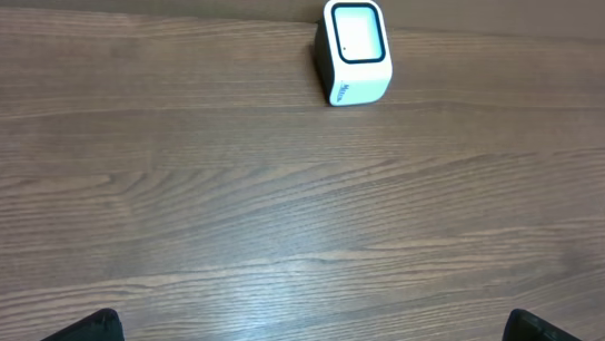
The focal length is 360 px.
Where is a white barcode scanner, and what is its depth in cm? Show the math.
Pixel: (353, 56)
Edges: (315, 57), (387, 45)
Size in the image = √((387 − 315)² + (57 − 45)²) = 73 px
Real size ≈ 10.3 cm
Depth = focal length × real size / size in the image = 360 × 10.3 / 73 = 50.8 cm
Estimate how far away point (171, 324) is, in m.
0.372
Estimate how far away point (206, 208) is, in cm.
42.8
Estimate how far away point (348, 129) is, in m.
0.520
